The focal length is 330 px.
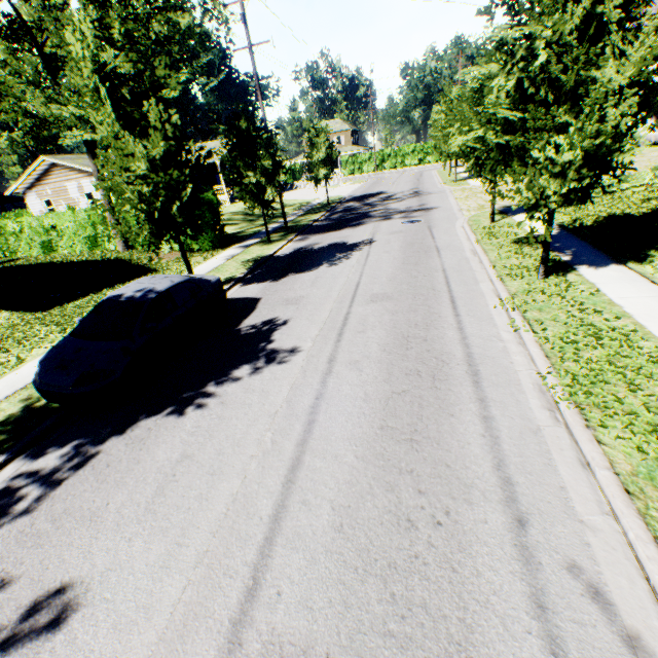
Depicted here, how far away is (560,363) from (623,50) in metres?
5.54

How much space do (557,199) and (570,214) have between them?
8.66 metres

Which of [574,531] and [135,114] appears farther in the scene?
[135,114]

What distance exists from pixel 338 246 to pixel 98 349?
1110cm

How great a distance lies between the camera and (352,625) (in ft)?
9.84

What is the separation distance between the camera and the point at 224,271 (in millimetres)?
14039

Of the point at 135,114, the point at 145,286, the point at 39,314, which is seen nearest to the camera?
the point at 145,286

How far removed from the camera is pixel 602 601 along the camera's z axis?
2900mm

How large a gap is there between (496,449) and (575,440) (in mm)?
1036

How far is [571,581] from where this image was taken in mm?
3061

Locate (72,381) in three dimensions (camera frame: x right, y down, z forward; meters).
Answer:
(-4.80, 0.99, 6.15)

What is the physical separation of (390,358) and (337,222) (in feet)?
52.8

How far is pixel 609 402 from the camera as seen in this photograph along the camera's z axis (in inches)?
186

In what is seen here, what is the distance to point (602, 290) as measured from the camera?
7699 millimetres

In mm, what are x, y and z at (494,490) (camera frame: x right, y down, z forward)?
(1971, 1934, 3930)

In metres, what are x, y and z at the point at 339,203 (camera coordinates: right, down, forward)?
(0.96, -11.19, 29.22)

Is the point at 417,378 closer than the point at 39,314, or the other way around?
the point at 417,378

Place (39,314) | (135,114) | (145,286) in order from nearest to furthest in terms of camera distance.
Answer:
(145,286) < (135,114) < (39,314)

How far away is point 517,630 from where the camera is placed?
9.23 ft

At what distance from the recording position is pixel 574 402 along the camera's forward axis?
4809 mm

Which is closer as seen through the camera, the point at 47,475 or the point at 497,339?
the point at 47,475

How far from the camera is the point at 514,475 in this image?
407cm

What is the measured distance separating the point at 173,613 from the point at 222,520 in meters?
0.95
